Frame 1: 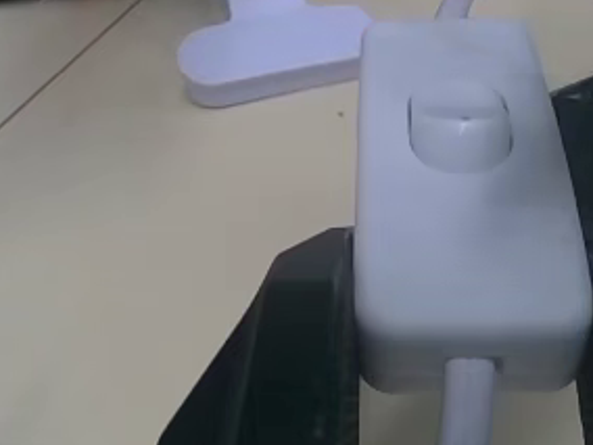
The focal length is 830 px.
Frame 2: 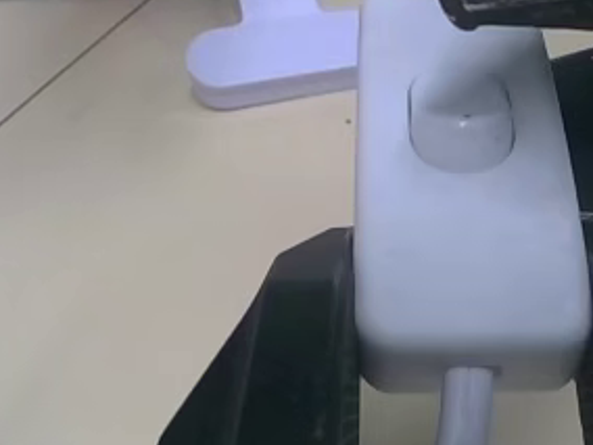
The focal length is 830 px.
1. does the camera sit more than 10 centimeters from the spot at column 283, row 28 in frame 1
yes
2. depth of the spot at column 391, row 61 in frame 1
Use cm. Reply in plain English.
From where the picture was taken, the spot at column 391, row 61 in frame 1 is about 10.3 centimeters away.
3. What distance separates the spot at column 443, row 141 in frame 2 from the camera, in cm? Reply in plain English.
The estimated depth of the spot at column 443, row 141 in frame 2 from the camera is 8.8 centimeters.
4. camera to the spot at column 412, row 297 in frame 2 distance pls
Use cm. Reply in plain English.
In camera coordinates, the spot at column 412, row 297 in frame 2 has a depth of 8.3 centimeters.
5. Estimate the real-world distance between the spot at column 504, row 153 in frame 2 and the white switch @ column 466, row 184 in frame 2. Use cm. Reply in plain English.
The spot at column 504, row 153 in frame 2 and the white switch @ column 466, row 184 in frame 2 sit about 0.5 centimeters from each other.
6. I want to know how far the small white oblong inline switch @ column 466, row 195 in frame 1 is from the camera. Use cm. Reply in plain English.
The picture puts the small white oblong inline switch @ column 466, row 195 in frame 1 at a depth of 8.7 centimeters.
